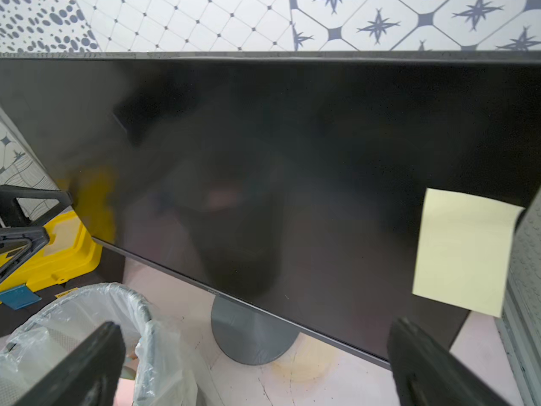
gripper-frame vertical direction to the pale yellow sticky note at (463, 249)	down
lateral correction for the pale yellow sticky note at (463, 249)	right
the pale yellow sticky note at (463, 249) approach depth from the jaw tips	9.2 cm
